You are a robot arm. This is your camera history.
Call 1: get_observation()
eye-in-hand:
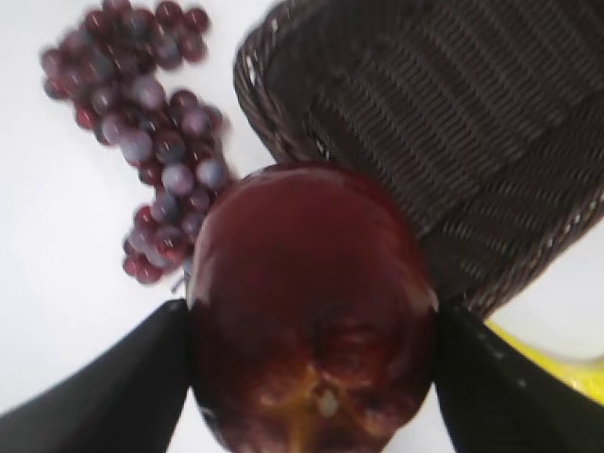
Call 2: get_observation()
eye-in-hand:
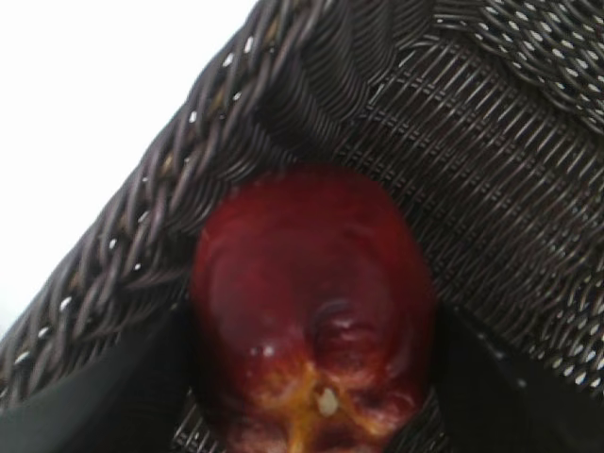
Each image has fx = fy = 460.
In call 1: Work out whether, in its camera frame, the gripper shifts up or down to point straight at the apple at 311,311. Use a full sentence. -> In image space, the end effector points at the apple at 311,311 after moving up.
